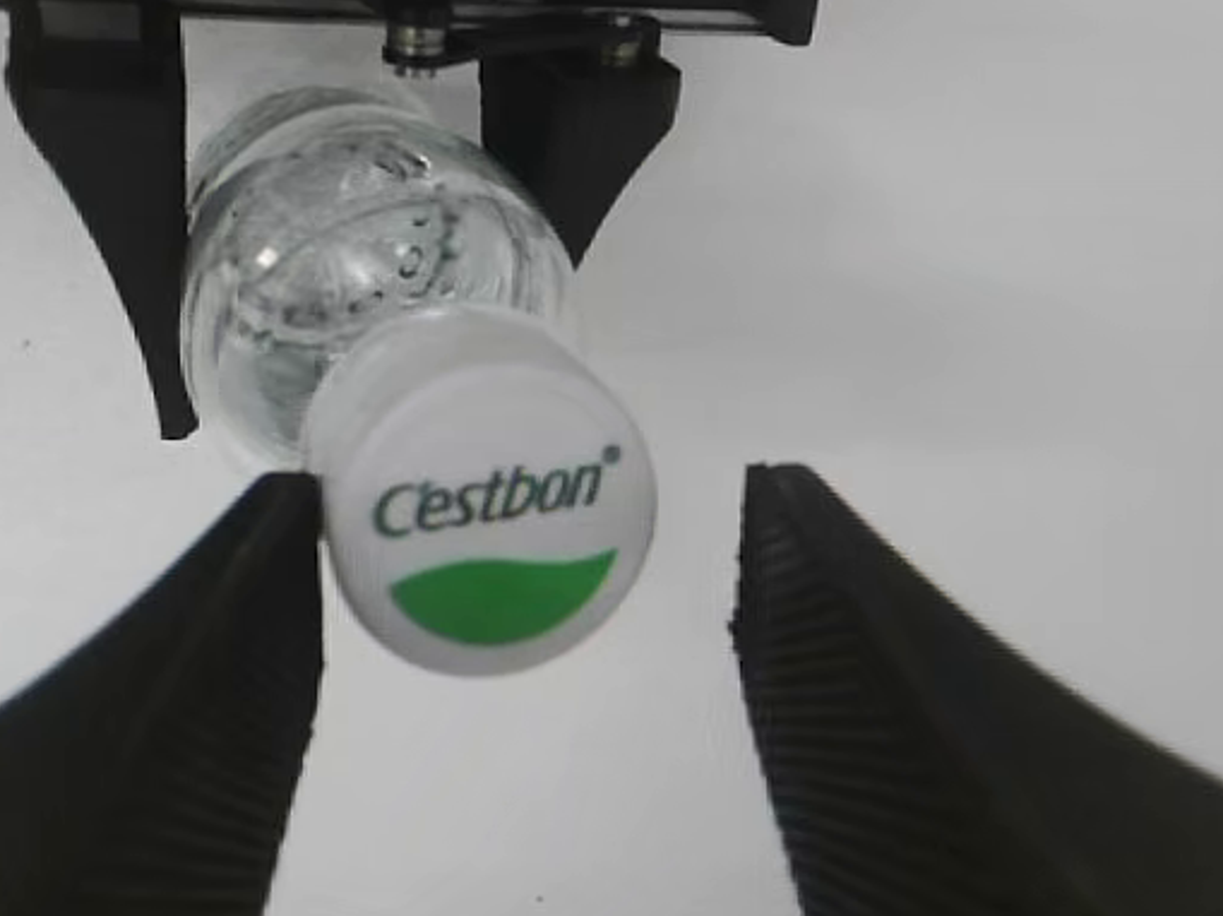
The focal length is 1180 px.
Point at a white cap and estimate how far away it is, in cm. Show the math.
Location: (488, 491)
Edges: (324, 528), (644, 442)
Size in pixels = √((644 − 324)² + (528 − 442)²) = 331 px
Physical size ≈ 2.9 cm
Distance from the camera = focal length × physical size / size in pixels = 1180 × 2.9 / 331 = 10.3 cm
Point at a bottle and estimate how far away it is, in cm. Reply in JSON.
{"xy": [356, 292], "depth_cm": 15.0}
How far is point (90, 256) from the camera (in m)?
0.269
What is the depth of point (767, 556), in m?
0.108
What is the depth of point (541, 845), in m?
0.325
